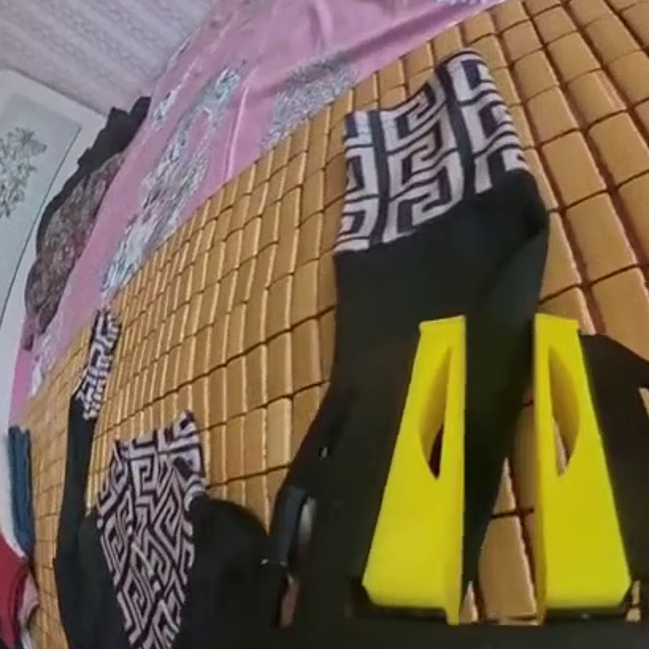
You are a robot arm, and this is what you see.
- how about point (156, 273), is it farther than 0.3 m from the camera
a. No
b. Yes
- b
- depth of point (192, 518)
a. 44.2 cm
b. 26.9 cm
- b
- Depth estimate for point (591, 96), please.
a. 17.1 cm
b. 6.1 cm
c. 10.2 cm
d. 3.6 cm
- a
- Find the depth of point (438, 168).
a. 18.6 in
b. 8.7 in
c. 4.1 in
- b
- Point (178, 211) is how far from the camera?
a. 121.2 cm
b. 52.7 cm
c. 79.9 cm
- b
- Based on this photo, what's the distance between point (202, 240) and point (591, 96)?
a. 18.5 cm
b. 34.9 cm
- b
